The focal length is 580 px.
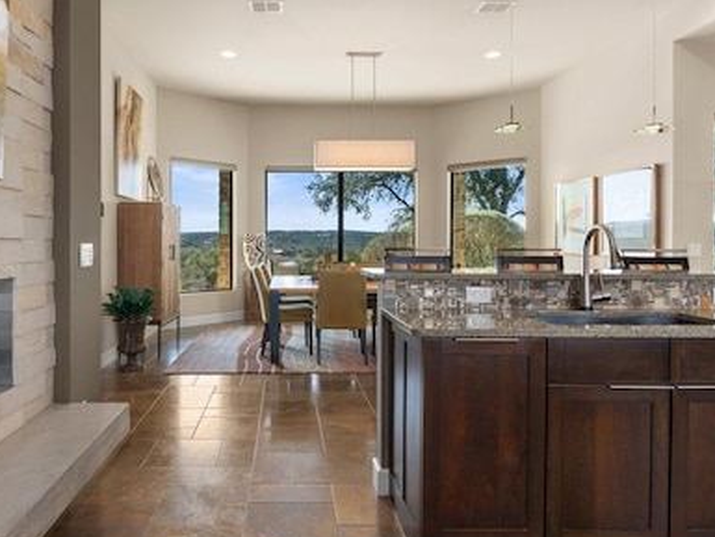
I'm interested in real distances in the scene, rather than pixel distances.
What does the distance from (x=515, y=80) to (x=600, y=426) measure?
20.1ft

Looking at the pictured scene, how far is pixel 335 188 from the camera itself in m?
8.81

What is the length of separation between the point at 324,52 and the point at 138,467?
15.1 ft

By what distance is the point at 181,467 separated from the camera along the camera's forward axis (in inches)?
115

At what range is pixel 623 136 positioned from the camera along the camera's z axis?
5.98 meters

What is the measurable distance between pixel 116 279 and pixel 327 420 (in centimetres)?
303

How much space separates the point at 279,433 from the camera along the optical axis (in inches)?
138

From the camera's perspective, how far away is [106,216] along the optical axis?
526 cm

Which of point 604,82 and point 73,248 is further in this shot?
point 604,82

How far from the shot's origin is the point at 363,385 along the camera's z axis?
4714 mm

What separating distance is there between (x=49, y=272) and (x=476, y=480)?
1921 millimetres

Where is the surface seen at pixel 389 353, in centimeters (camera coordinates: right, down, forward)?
(13, 39, 273)

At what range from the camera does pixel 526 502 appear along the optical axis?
2.21m

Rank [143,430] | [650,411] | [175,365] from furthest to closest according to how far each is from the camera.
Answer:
[175,365]
[143,430]
[650,411]

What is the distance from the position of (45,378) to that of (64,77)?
1332 millimetres

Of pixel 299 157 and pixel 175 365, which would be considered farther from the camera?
pixel 299 157

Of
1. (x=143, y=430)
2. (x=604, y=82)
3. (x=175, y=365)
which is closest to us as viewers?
(x=143, y=430)

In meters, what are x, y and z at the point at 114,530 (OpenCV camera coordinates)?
(-0.99, 1.06, 2.27)

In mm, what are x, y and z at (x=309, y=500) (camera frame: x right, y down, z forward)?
(-233, 1048, 2650)

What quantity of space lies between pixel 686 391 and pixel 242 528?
1.75m

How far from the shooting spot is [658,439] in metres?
2.25

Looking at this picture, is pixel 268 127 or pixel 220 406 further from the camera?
pixel 268 127

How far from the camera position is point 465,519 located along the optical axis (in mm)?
2184
